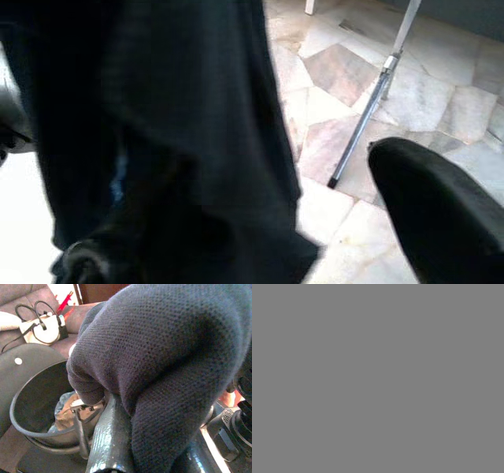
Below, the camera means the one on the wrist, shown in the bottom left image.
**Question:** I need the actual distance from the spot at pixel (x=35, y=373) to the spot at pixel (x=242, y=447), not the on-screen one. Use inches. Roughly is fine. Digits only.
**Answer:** 25

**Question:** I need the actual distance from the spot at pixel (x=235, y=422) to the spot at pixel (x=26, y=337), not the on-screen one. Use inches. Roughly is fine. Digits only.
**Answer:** 39

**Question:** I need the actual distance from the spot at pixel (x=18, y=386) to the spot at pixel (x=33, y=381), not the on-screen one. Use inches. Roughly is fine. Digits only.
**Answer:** 2

